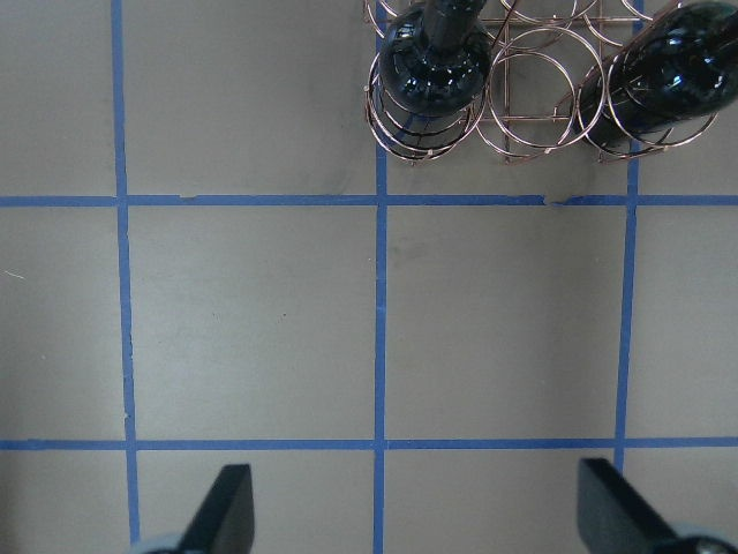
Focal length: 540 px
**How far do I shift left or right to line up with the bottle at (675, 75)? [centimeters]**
Roughly 17.8 centimeters to the right for the bottle at (675, 75).

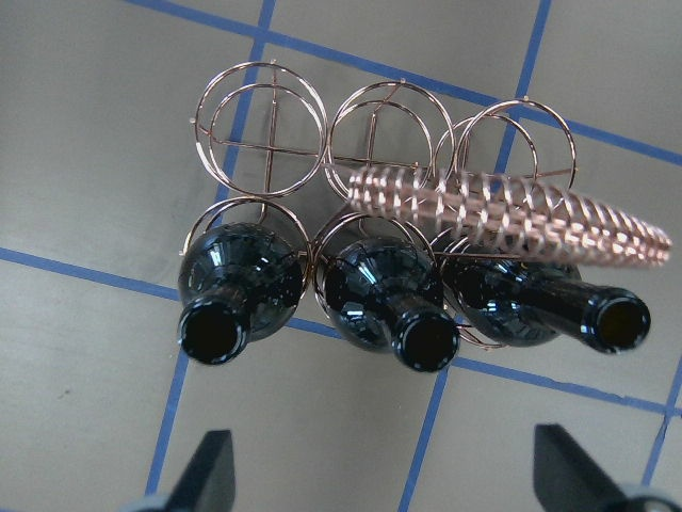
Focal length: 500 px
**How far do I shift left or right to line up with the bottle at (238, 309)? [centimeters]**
Roughly 5.4 centimeters to the left for the bottle at (238, 309).

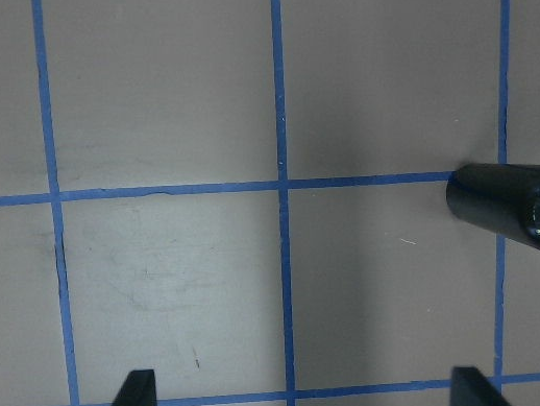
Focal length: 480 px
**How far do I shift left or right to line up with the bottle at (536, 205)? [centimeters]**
Roughly 19.9 centimeters to the right for the bottle at (536, 205).

